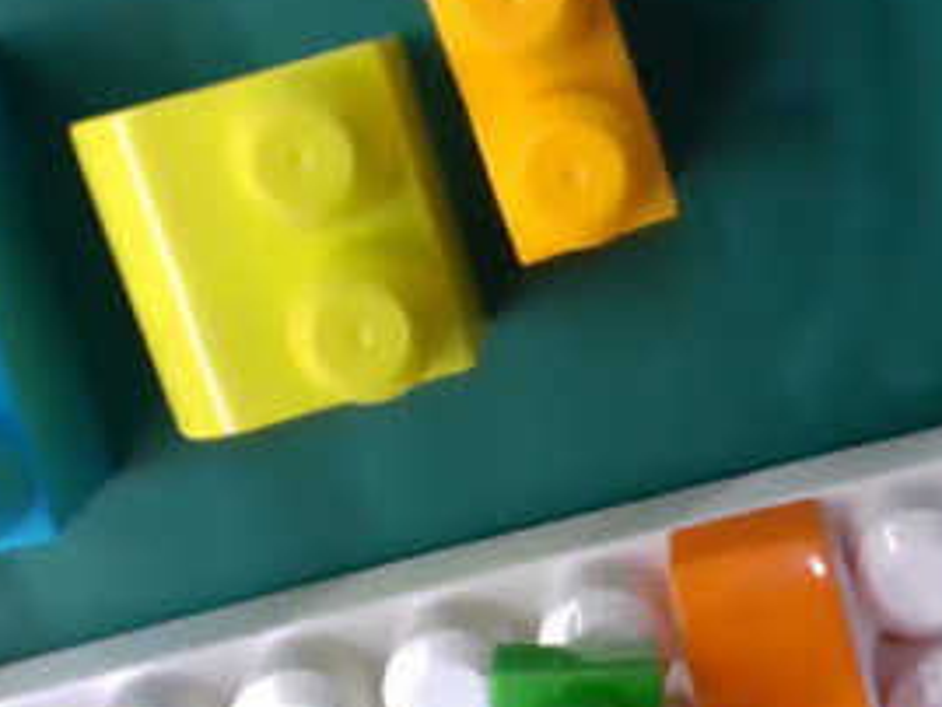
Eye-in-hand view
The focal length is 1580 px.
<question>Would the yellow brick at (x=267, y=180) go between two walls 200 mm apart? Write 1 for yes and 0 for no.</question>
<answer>1</answer>
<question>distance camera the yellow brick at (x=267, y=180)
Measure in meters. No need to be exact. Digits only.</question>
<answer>0.27</answer>
